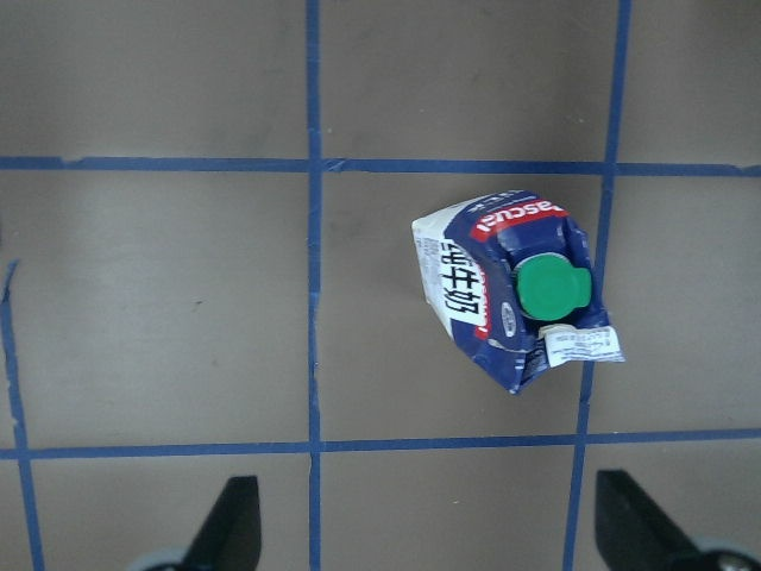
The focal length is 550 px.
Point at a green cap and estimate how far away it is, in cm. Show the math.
Position in the image: (553, 288)
Endpoints: (517, 287), (590, 287)
Size in the image = 590 − 517 = 73 px
Actual size ≈ 3.4 cm
Distance = focal length × actual size ÷ size in the image = 550 × 3.4 ÷ 73 = 25.6 cm
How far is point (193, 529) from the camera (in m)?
0.48
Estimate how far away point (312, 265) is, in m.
0.44
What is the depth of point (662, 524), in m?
0.12
